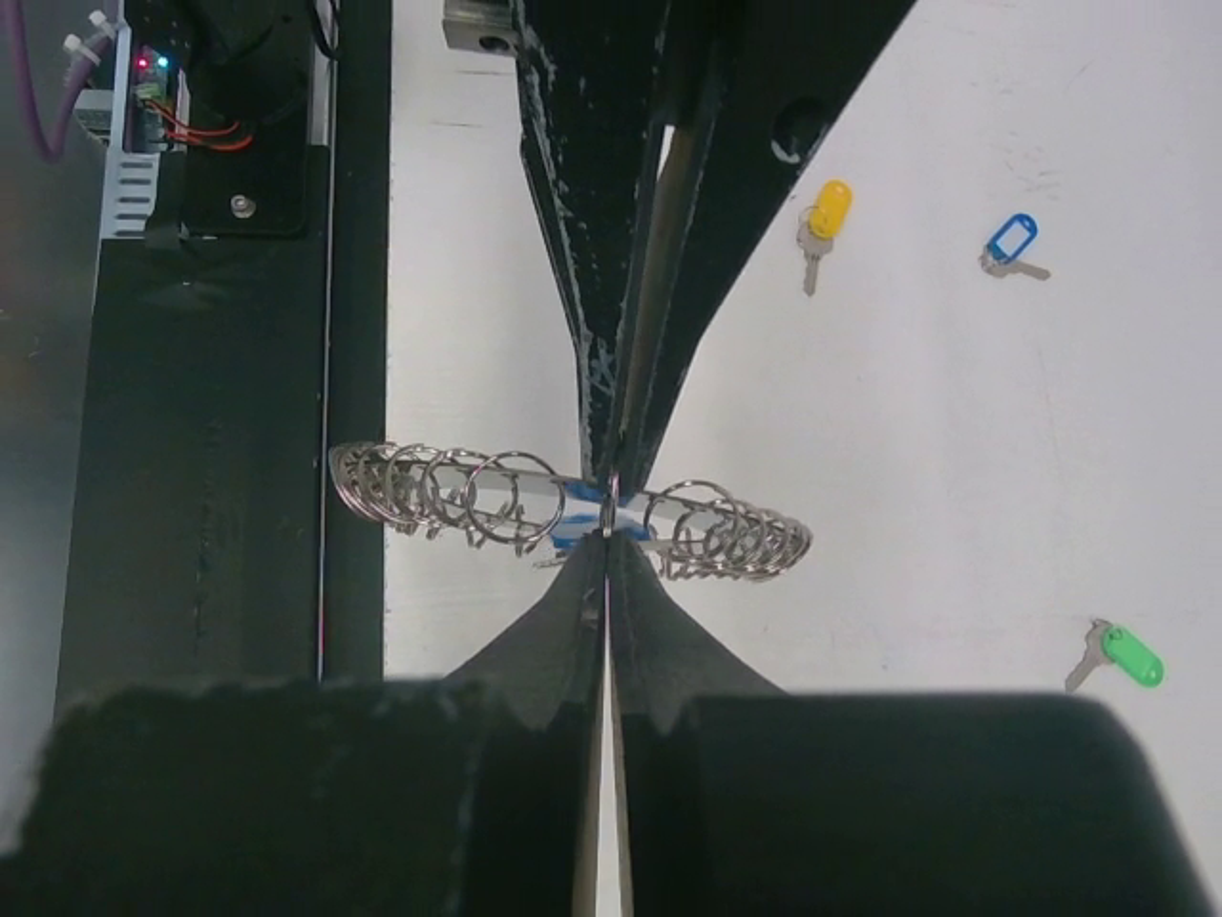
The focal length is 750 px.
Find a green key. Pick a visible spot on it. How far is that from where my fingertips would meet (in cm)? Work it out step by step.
Where the fingertips would meet: at (606, 556), depth ≈ 14.9 cm
Green key: at (1127, 650), depth ≈ 47.8 cm
Ahead = object depth - fingertip depth = 47.8 - 14.9 = 32.9 cm
Right of the fingertips ≈ 33.5 cm
Down from the fingertips ≈ 10.0 cm
Distance = sqrt(ahead^2 + right^2 + down^2) = sqrt(32.9^2 + 33.5^2 + 10.0^2) = 48.0 cm
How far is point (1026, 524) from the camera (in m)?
0.492
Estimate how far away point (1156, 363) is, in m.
0.532
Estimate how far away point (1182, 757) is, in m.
0.477
